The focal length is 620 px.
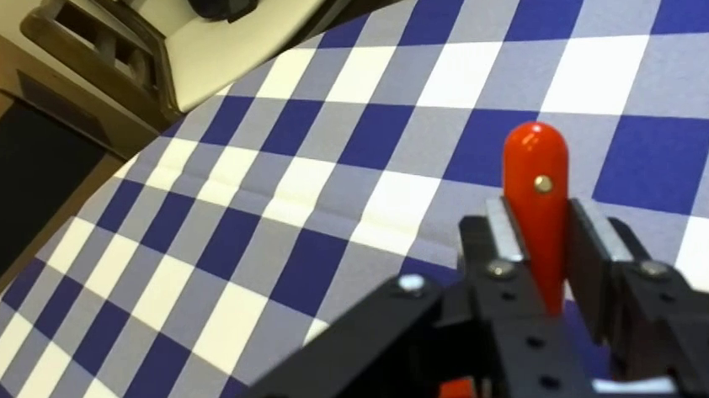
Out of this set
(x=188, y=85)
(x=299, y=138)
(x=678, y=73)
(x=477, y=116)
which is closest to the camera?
(x=678, y=73)

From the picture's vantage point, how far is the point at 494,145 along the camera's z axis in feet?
0.980

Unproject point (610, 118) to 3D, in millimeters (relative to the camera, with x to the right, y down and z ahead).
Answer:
(114, -36, 263)

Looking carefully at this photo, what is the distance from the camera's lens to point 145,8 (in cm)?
119.2

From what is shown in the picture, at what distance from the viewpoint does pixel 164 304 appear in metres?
0.416

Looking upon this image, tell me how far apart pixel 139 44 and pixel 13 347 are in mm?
714

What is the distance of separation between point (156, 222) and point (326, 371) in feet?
1.317

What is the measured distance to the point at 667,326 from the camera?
9.9 centimetres

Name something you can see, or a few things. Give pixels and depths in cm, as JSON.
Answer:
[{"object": "spoon", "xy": [537, 158], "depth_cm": 16.2}, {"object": "pale chair", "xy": [280, 15], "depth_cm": 90.1}]

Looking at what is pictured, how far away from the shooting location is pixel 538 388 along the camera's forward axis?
0.085 metres

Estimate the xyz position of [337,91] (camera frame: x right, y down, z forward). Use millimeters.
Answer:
(-11, -72, 409)

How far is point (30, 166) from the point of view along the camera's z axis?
978 mm

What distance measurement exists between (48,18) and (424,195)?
0.738 m

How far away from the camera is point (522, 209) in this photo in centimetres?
16.5

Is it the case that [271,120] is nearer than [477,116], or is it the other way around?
[477,116]

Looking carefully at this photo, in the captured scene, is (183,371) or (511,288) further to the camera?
(183,371)

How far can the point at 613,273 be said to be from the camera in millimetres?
132

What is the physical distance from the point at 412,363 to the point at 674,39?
0.219 metres
